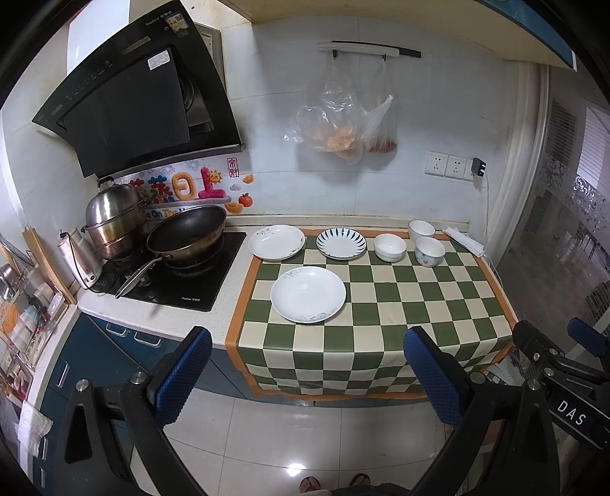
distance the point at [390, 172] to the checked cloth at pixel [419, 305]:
49.3 centimeters
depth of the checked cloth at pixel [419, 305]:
62.5 centimeters
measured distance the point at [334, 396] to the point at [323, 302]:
37.2 centimeters
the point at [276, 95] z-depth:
63.9 centimeters
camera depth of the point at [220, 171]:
84.2 centimeters
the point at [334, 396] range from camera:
72.7 centimeters
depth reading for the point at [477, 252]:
76.8 centimeters
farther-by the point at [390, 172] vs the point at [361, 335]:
22.7 centimeters
